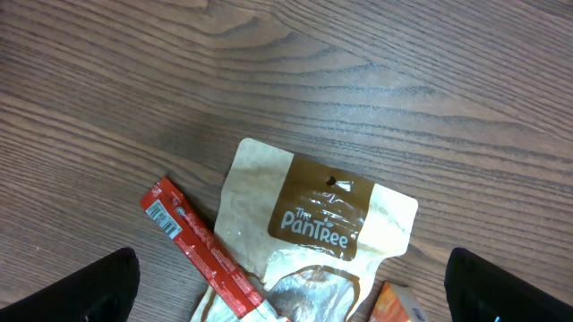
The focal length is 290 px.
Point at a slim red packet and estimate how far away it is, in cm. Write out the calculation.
Pixel: (166, 206)
Edge pixels: (199, 270), (224, 249)
Apparent size = √((224 - 199)² + (270 - 249)²) = 33 px
Physical size ≈ 2.7 cm
Distance from the camera = focal length × physical size / apparent size = 290 × 2.7 / 33 = 23.7 cm
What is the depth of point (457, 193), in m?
0.242
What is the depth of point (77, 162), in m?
0.233
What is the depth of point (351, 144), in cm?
23.4
